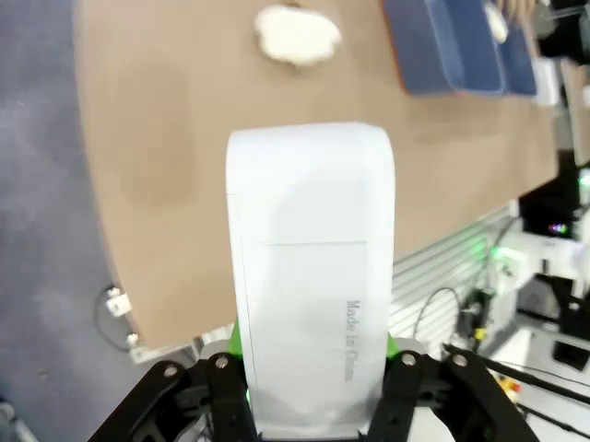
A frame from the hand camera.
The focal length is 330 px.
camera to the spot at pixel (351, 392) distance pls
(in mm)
Its depth is about 99 millimeters.
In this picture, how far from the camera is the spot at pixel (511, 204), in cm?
Looks like 94.1 centimeters.
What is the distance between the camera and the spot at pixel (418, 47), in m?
It's about 0.416 meters away.
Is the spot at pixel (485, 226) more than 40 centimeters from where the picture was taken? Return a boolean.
True
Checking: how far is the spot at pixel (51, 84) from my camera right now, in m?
About 0.909 meters from the camera.
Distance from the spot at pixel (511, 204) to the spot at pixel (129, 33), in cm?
The distance is about 111.5 centimeters.
